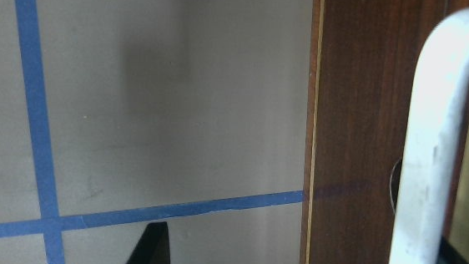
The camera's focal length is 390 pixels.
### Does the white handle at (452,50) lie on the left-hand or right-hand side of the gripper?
right

